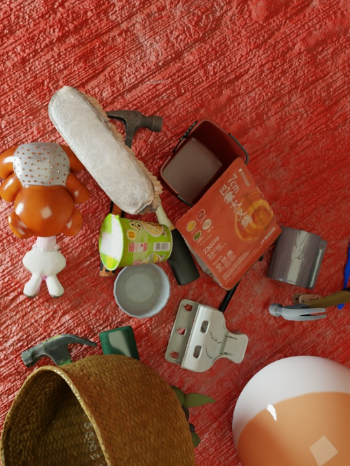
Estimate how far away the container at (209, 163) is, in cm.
105.4
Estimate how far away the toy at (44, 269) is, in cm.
108.1
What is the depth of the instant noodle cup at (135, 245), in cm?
106.3
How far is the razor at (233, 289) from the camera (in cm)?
116.4
